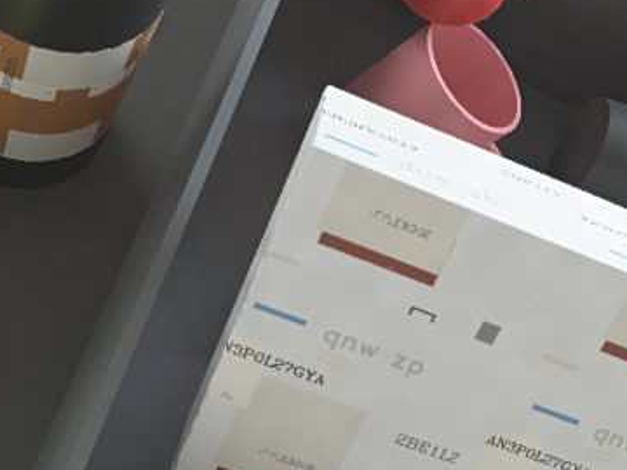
Input: distance from camera to the box at (x=502, y=385)?
Output: about 37.1 cm
Input: The point at (x=364, y=42) vs the point at (x=559, y=369), which is nearer the lens?
Output: the point at (x=559, y=369)
Input: Between the point at (x=422, y=234) and the point at (x=244, y=208), which is nearer the lens?
Output: the point at (x=422, y=234)
Input: Measured from the camera, is the point at (x=385, y=350) farther than the point at (x=500, y=73)? True or false?
Output: false
Input: Along the viewing direction, how far away is the point at (x=613, y=242)?
Output: about 36.4 cm
